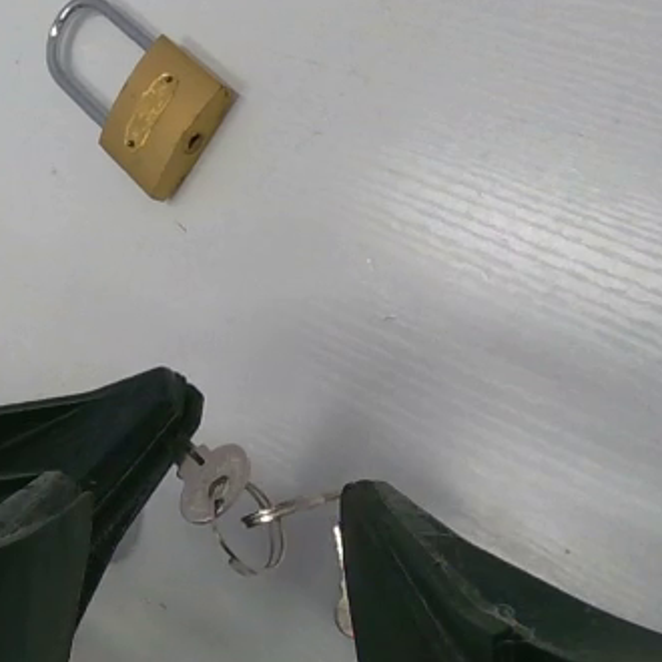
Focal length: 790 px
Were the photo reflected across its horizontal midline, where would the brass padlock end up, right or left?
left
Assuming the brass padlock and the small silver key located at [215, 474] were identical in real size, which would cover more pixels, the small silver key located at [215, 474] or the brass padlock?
the small silver key
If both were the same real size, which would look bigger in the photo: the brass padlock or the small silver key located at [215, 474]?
the small silver key
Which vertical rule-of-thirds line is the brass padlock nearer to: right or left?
left
